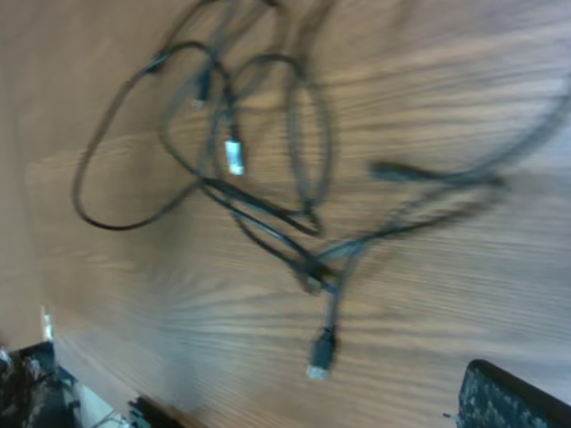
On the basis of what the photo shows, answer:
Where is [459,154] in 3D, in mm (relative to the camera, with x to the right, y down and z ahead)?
(98, -34, 252)

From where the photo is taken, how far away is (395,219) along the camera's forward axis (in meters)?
0.285

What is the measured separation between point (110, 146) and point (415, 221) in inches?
16.89

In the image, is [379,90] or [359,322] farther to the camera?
[359,322]

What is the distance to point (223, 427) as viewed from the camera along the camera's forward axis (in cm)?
46.1

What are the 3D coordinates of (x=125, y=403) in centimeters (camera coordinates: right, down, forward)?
(-24.9, 29.4, 64.2)

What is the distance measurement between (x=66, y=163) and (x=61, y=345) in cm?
39.9

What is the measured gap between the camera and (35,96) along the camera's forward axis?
740 millimetres

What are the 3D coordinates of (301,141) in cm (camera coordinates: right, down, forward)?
(1.1, -5.5, 33.0)

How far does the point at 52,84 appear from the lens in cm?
67.4

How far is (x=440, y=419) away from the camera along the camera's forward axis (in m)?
0.282

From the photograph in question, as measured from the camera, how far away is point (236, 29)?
1.185 feet

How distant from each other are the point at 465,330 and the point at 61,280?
74.3 cm

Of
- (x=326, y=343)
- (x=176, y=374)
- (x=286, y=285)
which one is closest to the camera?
(x=326, y=343)

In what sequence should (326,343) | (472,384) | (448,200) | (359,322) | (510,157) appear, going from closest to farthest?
(472,384), (510,157), (448,200), (359,322), (326,343)

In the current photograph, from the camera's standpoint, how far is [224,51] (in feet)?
1.231

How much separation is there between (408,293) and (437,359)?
45 millimetres

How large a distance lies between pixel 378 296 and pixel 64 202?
607mm

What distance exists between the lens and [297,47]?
12.62 inches

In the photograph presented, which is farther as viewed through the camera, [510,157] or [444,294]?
[444,294]

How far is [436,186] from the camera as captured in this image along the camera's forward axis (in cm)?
26.3

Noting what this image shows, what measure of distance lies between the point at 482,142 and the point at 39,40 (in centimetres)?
73.4

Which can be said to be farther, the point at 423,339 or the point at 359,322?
the point at 359,322
